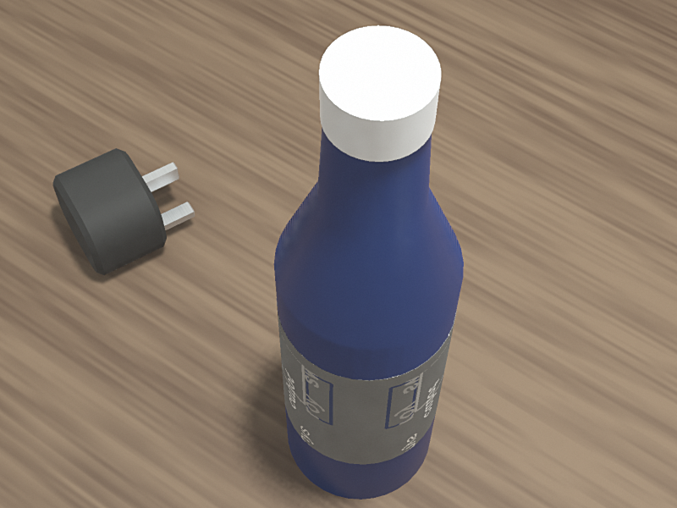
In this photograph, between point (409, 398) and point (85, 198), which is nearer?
point (409, 398)

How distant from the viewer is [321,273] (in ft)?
1.104

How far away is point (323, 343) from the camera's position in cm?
35.4

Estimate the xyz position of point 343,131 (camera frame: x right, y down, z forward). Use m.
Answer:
(0.001, -0.030, 0.285)

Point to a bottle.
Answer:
(368,273)

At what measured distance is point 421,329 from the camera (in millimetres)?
349

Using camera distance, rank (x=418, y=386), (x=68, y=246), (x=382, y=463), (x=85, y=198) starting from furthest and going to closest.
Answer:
(x=68, y=246) > (x=85, y=198) > (x=382, y=463) > (x=418, y=386)

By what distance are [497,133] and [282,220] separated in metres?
0.116

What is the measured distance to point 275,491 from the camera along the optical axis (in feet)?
1.537

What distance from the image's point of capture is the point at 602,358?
50.0 cm

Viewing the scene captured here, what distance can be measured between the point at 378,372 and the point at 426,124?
0.342 ft

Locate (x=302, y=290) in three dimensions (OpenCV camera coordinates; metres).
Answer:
(-0.011, 0.011, 0.346)

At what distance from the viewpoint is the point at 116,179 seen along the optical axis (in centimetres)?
49.6

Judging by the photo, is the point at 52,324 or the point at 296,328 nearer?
the point at 296,328

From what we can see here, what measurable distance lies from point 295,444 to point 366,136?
20.2cm

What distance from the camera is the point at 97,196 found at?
1.614ft

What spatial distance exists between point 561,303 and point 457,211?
6.6 cm

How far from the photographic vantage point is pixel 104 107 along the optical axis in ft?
1.867
